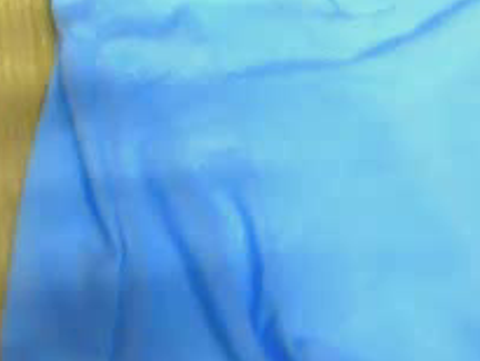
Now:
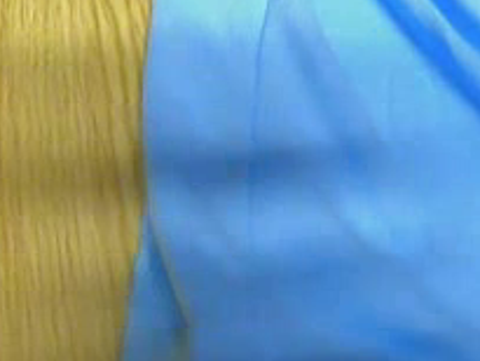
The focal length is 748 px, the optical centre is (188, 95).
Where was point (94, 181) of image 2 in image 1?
out of view
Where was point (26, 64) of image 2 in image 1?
out of view
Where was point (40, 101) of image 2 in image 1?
out of view
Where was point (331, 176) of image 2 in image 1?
out of view
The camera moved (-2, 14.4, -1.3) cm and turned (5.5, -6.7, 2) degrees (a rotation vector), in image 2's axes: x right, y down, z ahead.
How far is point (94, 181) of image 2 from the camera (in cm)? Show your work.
Match in image 1: out of view, so can't triangulate
Depth by eye ~ 19.0 cm
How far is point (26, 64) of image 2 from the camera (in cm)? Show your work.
Match in image 1: out of view, so can't triangulate
Depth by eye ~ 21.6 cm
